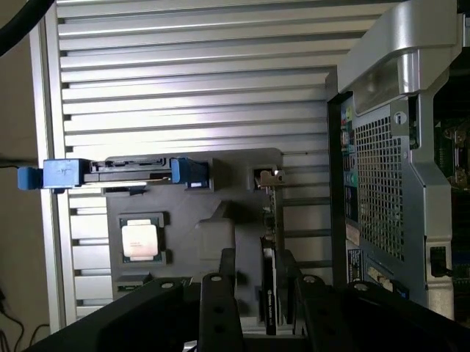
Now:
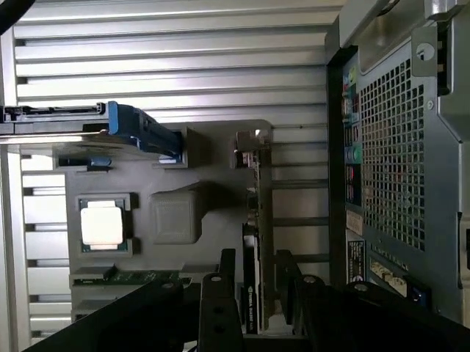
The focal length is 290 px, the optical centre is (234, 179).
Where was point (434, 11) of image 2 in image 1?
[405, 90]
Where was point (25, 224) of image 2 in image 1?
[72, 239]
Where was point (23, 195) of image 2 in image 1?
[70, 215]
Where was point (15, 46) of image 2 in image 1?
[61, 89]
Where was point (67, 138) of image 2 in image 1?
[136, 183]
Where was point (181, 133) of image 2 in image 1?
[208, 163]
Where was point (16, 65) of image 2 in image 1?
[63, 105]
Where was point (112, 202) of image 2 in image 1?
[148, 220]
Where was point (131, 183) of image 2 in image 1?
[164, 204]
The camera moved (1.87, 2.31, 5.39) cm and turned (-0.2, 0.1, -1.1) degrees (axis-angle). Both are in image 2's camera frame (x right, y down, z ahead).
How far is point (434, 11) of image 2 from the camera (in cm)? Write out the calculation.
Match in image 1: (405, 90)
Lens distortion: small
Corrected for the turn = (405, 90) rotated by (0.2, -0.1, 1.1) degrees = (406, 92)
Parallax in y = 92 - 11 = 81 px
Pixels from centre = 92 - 179 = -87 px
Depth = (focal length · move down - pixels from centre · move ahead) / parallax = (290 · 2.31 - (-87) · 5.39) / 81 = (669.9 - (-468.93)) / 81 = 1138.83 / 81 = 14.1 cm
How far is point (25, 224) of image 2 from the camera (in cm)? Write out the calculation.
Match in image 1: (72, 239)
Lens distortion: small
Corrected for the turn = (72, 239) rotated by (0.2, -0.1, 1.1) degrees = (70, 235)
Parallax in x = 70 - 25 = 45 px
Pixels from centre = 70 - 234 = -164 px
Depth = (focal length · move right - pixels from centre · move ahead) / parallax = (290 · 1.87 - (-164) · 5.39) / 45 = (542.3 - (-883.96)) / 45 = 1426.26 / 45 = 31.7 cm
